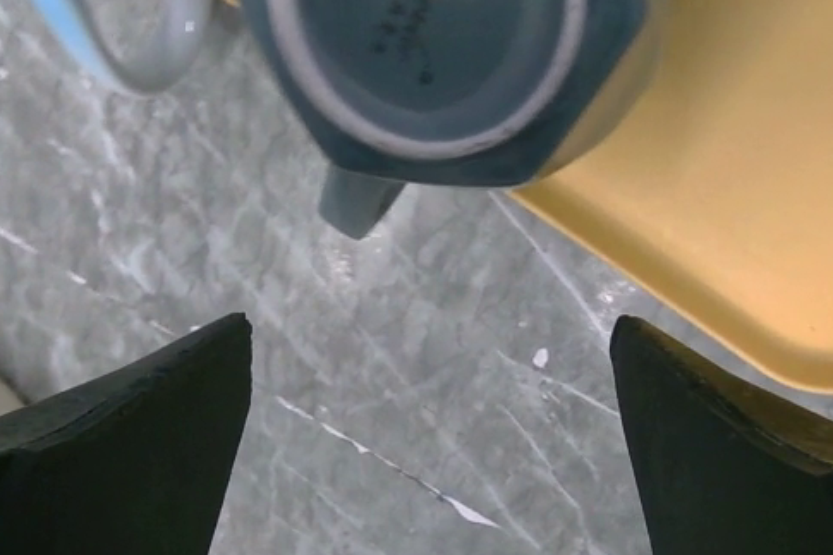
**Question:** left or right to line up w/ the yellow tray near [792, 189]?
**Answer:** Right, that's it.

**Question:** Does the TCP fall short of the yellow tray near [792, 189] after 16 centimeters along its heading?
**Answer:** nope

